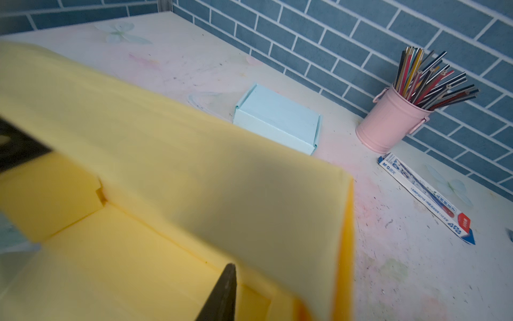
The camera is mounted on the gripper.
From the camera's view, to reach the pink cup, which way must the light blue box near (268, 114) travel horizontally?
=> right
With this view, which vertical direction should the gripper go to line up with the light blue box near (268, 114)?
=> up
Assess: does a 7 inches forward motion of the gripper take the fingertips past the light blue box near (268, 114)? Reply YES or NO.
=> NO
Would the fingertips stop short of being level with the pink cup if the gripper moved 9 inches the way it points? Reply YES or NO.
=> YES
